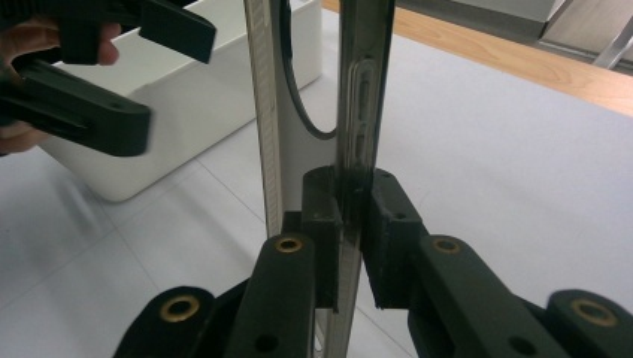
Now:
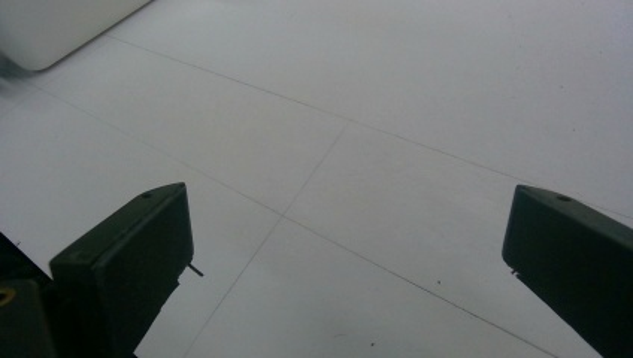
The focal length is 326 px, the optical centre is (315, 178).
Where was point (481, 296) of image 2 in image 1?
out of view
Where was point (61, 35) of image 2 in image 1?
[151, 167]
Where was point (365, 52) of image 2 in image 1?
[531, 299]
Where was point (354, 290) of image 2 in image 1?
out of view
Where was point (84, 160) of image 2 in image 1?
out of view
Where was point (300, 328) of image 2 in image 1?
out of view
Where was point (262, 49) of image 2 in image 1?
hidden
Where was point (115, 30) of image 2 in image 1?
[208, 156]
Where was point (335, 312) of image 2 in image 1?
out of view
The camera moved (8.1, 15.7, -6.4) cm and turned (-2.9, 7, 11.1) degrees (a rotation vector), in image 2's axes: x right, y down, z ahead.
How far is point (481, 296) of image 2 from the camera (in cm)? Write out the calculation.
Same point in image 1: out of view, so can't triangulate
Depth by eye ≈ 17.2 cm
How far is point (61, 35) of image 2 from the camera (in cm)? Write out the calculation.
Same point in image 1: (151, 167)
Lens distortion: small
Without the rotation = (151, 167) rotated by (2.9, -7, -11.1) degrees = (97, 187)
Disparity in y = 187 - 35 = 152 px
Pixels from centre = 187 - 178 = 9 px
Depth = (focal length · move down - pixels from centre · move ahead) / disparity = (326 · 15.7 - 9 · (-6.4)) / 152 = (5118.2 - (-57.6)) / 152 = 5175.8 / 152 = 34.1 cm
